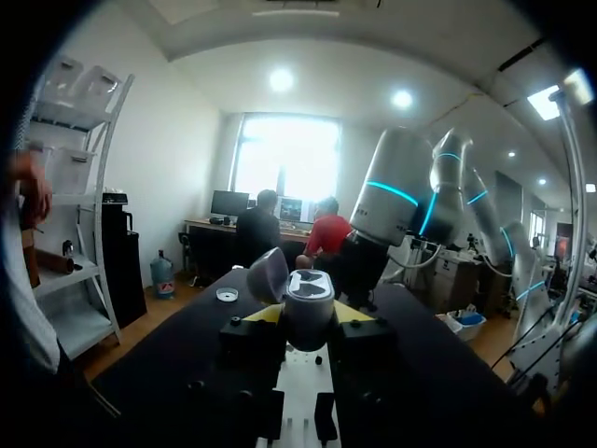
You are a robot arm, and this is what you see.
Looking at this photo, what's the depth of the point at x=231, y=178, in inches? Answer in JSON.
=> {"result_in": 114.8}
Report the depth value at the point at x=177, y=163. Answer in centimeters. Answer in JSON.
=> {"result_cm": 191.1}
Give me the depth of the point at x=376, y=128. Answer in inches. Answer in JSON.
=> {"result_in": 108.7}
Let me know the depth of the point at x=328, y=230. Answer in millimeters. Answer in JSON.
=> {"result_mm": 1869}
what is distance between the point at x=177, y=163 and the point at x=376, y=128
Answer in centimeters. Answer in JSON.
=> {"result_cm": 294.8}
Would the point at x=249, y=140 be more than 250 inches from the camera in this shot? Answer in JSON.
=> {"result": false}
